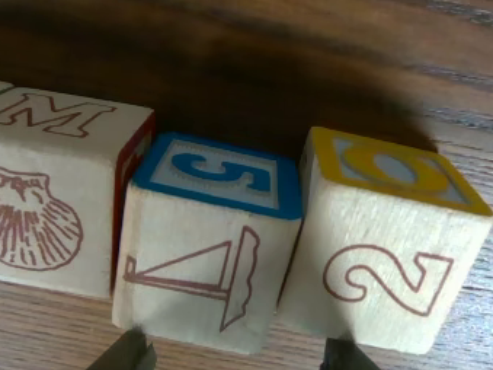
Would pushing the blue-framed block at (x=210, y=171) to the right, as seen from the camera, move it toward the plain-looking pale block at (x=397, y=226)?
yes

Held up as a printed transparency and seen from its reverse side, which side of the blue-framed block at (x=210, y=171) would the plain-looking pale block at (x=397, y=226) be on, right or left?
left

